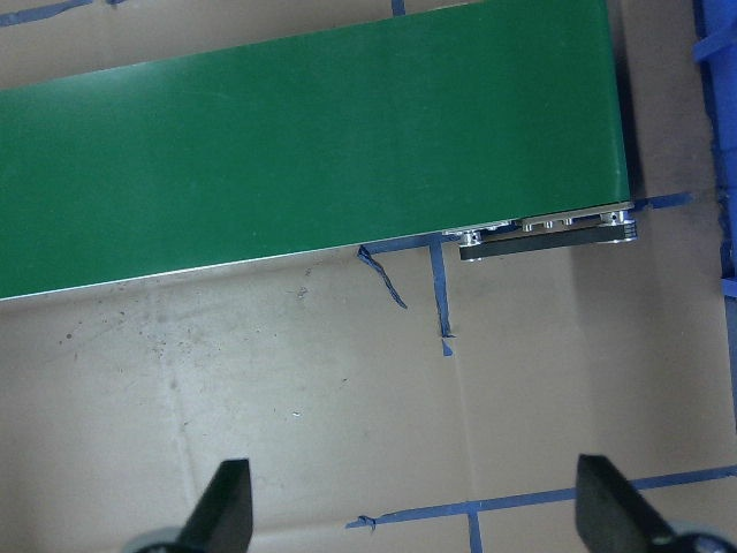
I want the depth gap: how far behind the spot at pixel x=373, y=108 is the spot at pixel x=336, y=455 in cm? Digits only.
9.9
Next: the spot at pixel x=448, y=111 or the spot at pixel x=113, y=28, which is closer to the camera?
spot at pixel x=448, y=111
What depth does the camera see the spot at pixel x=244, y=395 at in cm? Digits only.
47.0
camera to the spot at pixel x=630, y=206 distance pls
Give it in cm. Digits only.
36.7
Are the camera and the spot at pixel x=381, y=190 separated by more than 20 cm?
Yes.
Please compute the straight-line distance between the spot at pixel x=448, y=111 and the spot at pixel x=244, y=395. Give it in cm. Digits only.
29.4
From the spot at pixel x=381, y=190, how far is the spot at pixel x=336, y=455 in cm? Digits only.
24.3
